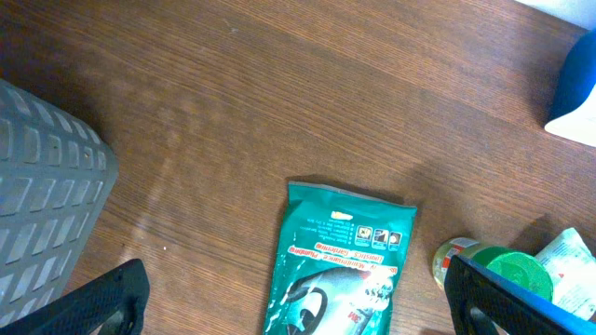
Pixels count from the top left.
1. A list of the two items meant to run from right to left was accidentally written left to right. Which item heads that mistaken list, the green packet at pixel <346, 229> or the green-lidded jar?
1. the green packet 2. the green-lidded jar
1
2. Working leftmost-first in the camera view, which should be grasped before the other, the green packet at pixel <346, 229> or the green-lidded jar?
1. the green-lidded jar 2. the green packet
2
